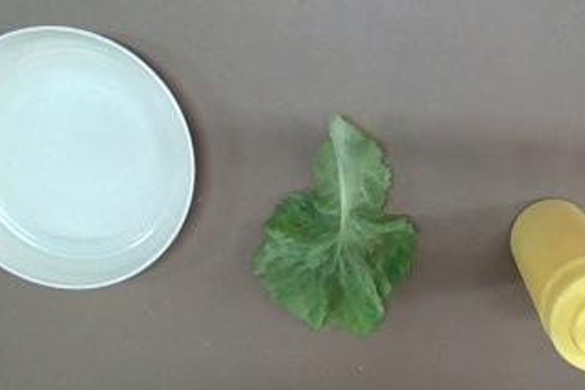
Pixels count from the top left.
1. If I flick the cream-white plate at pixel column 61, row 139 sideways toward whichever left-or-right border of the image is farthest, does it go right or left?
Right
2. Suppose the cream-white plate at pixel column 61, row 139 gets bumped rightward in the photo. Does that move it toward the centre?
Yes
